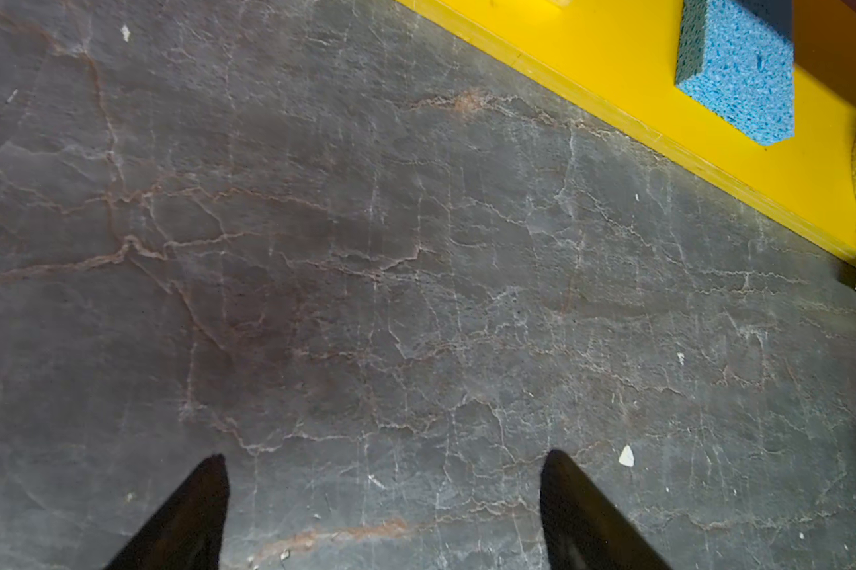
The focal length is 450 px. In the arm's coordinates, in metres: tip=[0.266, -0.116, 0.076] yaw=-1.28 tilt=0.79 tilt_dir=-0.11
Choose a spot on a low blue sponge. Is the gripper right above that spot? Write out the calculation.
Low blue sponge: pixel (735, 65)
Where the gripper would land: (307, 427)
Gap right in the picture ≈ 0.227 m
Gap up in the picture ≈ 0.166 m
Picture right, in the arm's axes = (cos(yaw), sin(yaw)) = (cos(-1.28), sin(-1.28)) = (0.287, -0.958)
Picture up, in the arm's axes = (-sin(yaw), cos(yaw)) = (0.958, 0.287)
Move = gap right × picture right + gap up × picture up = 0.227 × (0.287, -0.958) + 0.166 × (0.958, 0.287) = (0.224, -0.170) m
New position = tip + move = (0.266, -0.116) + (0.224, -0.170) = (0.490, -0.286) m
Length of the move = √(0.224² + (-0.170)²) = 0.281 m
Lined up (within 0.02 m)? 0.281 ≥ 0.02, so no
